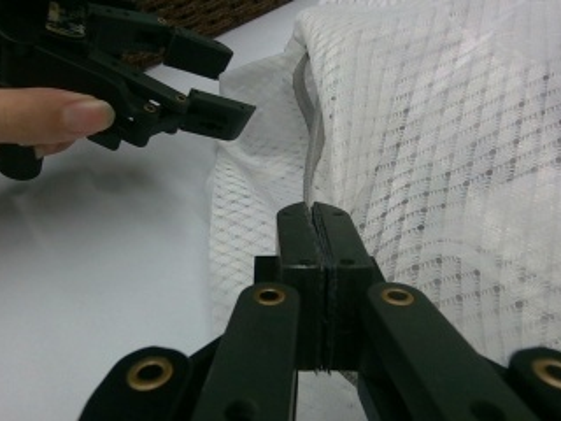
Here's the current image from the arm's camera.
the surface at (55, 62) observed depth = 158 millimeters
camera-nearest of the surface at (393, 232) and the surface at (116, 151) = the surface at (393, 232)
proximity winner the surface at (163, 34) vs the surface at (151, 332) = the surface at (151, 332)
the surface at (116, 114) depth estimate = 183 millimeters
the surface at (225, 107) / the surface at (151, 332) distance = 118 millimeters
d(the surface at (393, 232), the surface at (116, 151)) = 199 millimeters
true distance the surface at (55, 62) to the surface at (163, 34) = 81 millimeters
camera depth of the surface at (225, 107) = 200 millimeters
